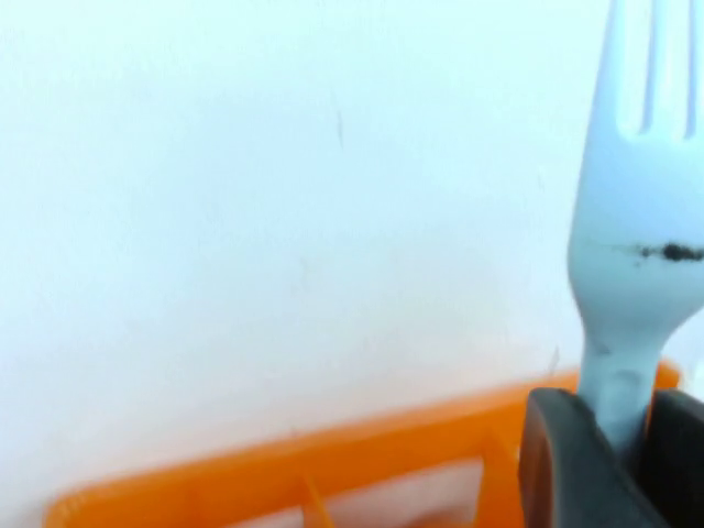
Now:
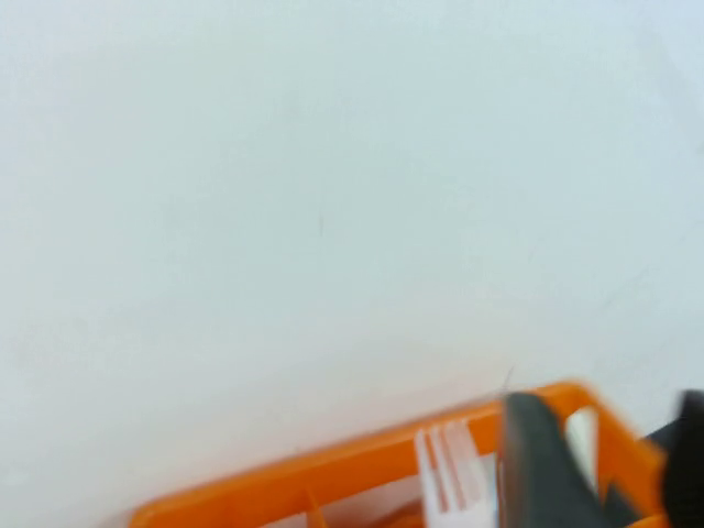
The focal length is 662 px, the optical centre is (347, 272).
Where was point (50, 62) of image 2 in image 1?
out of view
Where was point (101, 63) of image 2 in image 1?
out of view
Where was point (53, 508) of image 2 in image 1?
out of view
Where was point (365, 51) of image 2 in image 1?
out of view
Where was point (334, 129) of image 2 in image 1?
out of view
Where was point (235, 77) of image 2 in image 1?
out of view
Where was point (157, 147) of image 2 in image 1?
out of view
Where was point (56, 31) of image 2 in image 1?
out of view
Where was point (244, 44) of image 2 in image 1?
out of view
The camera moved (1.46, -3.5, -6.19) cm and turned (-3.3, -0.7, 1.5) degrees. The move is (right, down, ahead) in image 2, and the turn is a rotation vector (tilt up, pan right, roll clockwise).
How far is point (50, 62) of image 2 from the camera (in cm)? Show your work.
Same point in image 1: out of view, so can't triangulate
Estimated depth ≈ 17.0 cm
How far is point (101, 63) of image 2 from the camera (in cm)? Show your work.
Same point in image 1: out of view, so can't triangulate
Estimated depth ≈ 17.6 cm
